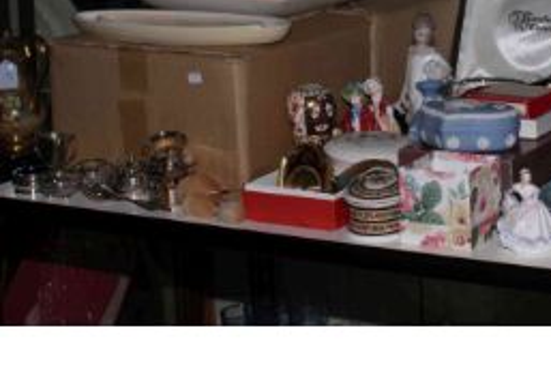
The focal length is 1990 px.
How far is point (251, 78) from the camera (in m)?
2.201
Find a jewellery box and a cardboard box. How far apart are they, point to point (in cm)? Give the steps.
Jewellery box: pixel (526, 7), depth: about 249.1 cm
Cardboard box: pixel (200, 93), depth: about 221.5 cm
Gap in the image plane: about 37.7 cm
Depth gap = 249.1 - 221.5 = 27.6 cm
Distance = sqrt(gap in the image plane^2 + depth gap^2) = sqrt(37.7^2 + 27.6^2) = 46.7 cm
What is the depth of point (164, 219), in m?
2.205
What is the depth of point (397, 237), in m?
2.112
